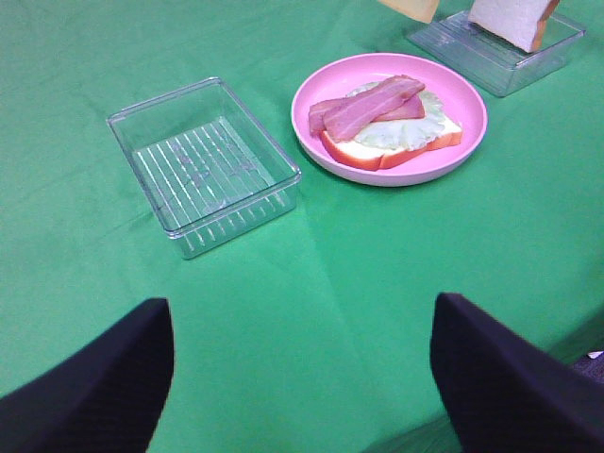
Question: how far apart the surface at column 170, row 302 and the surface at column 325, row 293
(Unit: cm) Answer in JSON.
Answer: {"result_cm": 13.4}

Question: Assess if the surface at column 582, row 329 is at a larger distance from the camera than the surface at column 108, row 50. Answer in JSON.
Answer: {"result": false}

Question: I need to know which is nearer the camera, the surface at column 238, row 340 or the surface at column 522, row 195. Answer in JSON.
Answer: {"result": "surface at column 238, row 340"}

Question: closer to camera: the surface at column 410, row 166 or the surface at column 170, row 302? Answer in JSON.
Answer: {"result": "surface at column 170, row 302"}

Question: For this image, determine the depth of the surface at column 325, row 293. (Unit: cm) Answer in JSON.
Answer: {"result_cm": 40.2}

